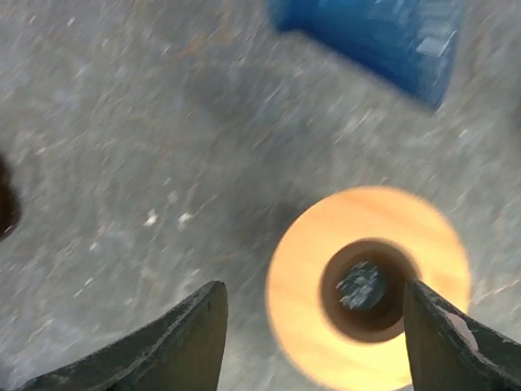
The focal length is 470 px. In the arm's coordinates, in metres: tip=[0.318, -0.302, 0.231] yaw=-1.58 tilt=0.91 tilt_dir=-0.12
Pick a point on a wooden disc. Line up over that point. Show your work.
Wooden disc: at (373, 225)
Going straight down, the gripper lands at: (287, 270)
Offset right in the image ≈ 0.050 m
Offset up in the image ≈ 0.024 m
Image right, in the arm's axes = (cos(yaw), sin(yaw)) = (cos(-1.58), sin(-1.58)) = (-0.009, -1.000)
Image up, in the arm's axes = (-sin(yaw), cos(yaw)) = (1.000, -0.009)
Move = offset right × image right + offset up × image up = 0.050 × (-0.009, -1.000) + 0.024 × (1.000, -0.009) = (0.024, -0.050) m
Goal = tip + move = (0.318, -0.302) + (0.024, -0.050) = (0.342, -0.352) m
Length of the move = √(0.024² + (-0.050)²) = 0.055 m
Already lined up (within 0.02 m)? 0.055 ≥ 0.02, so no
